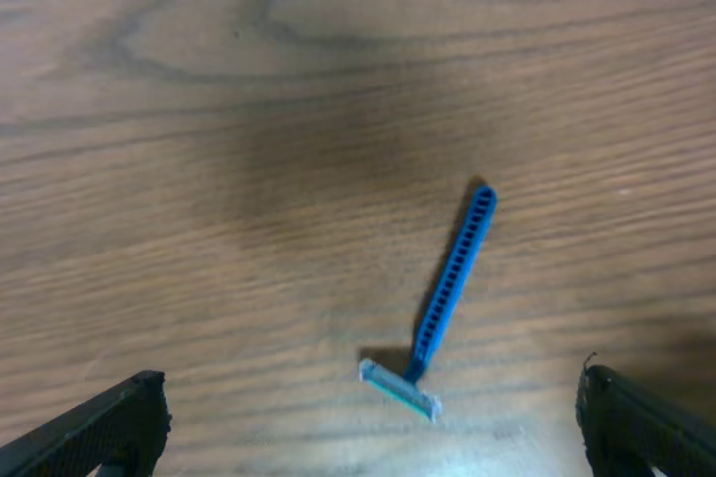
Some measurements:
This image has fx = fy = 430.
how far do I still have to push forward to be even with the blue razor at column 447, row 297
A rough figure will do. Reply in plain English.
11 cm ahead.
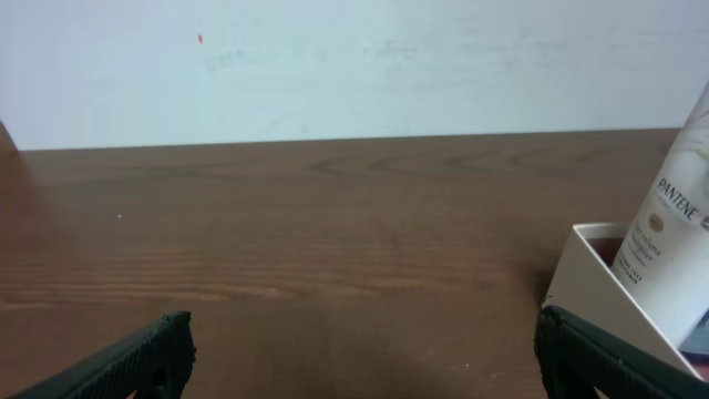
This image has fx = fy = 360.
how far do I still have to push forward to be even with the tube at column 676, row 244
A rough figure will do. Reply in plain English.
9 cm ahead.
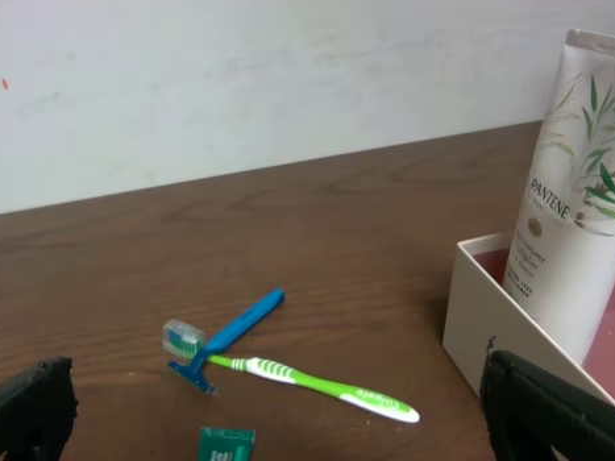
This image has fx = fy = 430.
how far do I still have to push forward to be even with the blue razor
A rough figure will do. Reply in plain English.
20 cm ahead.
